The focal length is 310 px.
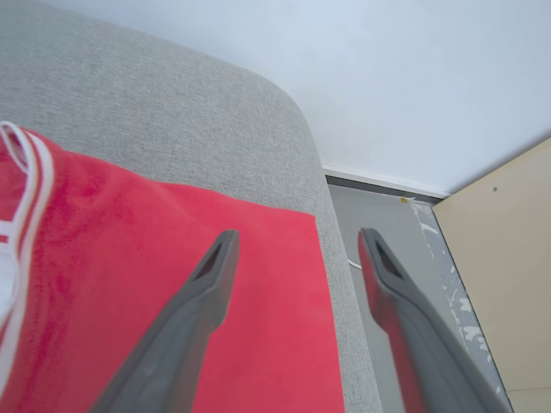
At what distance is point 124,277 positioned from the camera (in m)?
0.150

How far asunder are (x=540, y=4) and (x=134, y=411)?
2.052 feet

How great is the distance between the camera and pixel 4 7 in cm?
24.4

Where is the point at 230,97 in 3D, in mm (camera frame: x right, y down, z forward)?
(-43, -107, 313)

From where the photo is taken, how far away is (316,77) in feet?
1.626

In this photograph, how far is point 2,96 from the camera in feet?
0.668

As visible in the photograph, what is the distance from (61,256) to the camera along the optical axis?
0.144 meters

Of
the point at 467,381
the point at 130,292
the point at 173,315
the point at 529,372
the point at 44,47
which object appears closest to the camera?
the point at 467,381

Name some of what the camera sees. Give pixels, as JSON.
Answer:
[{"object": "floor", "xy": [388, 230]}]

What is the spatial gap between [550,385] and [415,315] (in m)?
0.909

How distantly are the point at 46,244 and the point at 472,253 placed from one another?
1.001 m

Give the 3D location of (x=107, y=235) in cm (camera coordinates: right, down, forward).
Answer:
(-8.2, 1.5, 15.6)

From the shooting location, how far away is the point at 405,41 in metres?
0.450

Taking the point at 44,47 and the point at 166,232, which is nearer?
the point at 166,232

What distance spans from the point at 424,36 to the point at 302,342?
47.1cm

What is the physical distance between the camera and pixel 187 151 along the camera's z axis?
25.1cm

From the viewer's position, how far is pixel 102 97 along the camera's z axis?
24.0 centimetres

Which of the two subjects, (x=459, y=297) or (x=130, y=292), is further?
(x=459, y=297)
